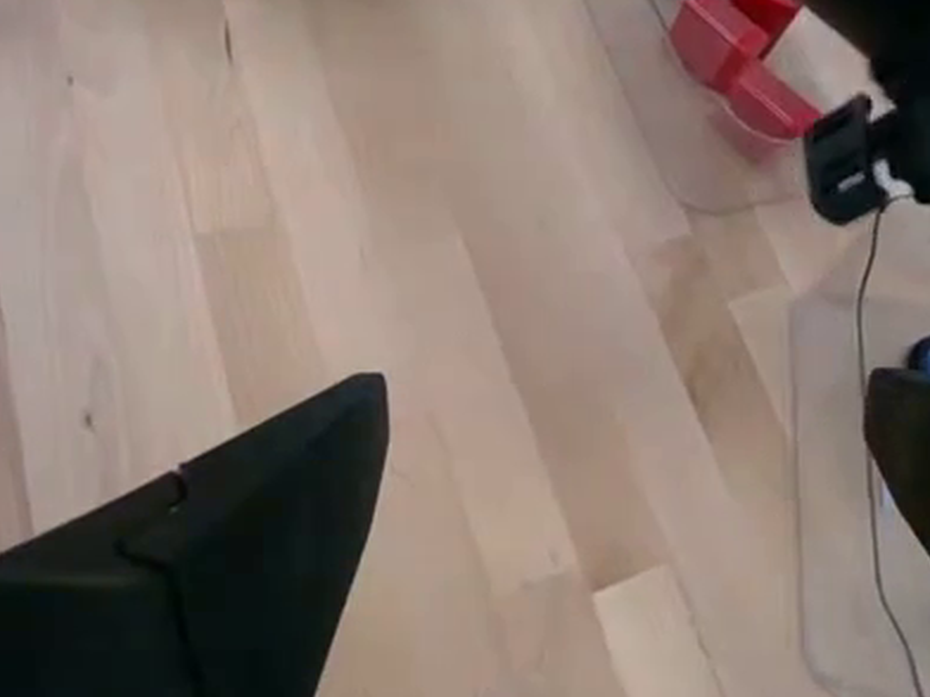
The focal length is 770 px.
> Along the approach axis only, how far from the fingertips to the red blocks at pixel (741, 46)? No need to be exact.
roughly 42 cm
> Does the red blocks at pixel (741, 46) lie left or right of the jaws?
right
